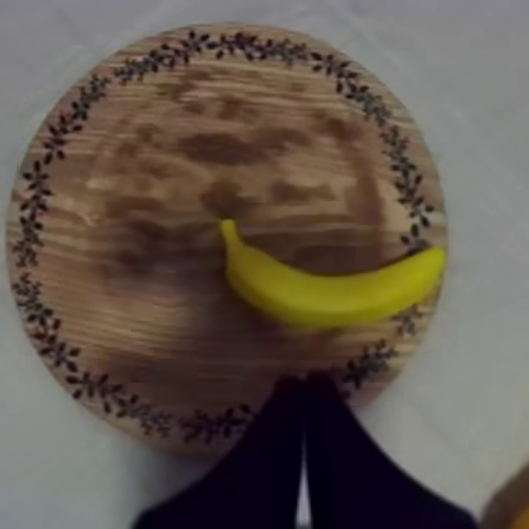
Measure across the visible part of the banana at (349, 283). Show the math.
Physical size: about 12.5 cm
Endpoints: (227, 268), (428, 294)
Size in pixels = sqrt((428 - 227)^2 + (294 - 268)^2) = 203 px
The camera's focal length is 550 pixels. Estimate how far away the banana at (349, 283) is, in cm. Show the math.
Depth = focal length * physical size / size in pixels = 550 * 12.5 / 203 = 33.9 cm
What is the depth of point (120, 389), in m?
0.325
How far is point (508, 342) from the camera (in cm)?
37.6
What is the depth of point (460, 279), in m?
0.377
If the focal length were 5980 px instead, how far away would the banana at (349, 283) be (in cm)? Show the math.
Depth = focal length * physical size / size in pixels = 5980 * 12.5 / 203 = 368.2 cm
